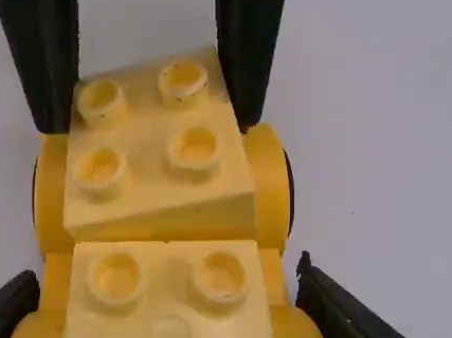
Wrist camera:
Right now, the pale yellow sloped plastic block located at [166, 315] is 34 mm from the gripper tips.
